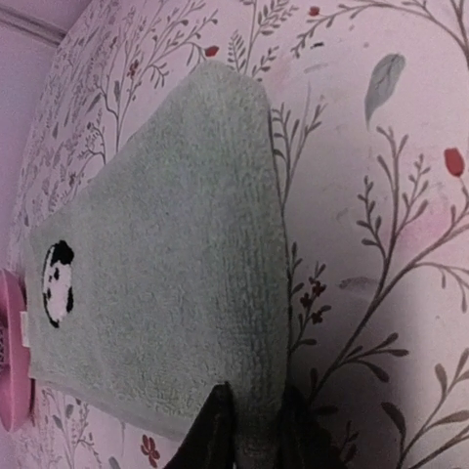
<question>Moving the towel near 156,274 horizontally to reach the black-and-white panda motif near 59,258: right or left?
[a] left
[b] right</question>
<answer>[a] left</answer>
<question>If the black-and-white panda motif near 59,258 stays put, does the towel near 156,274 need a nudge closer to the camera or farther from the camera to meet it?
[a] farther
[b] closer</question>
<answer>[a] farther</answer>
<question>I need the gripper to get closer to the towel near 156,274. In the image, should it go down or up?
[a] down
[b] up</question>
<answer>[b] up</answer>
